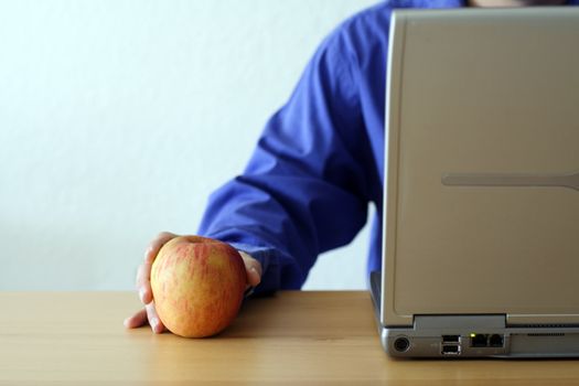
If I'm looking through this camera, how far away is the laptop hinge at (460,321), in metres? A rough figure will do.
0.88 m
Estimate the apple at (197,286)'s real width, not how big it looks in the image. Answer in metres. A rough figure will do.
0.08 m
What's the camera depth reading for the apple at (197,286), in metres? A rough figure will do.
0.94 m
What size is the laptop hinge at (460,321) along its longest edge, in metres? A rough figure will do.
0.07 m
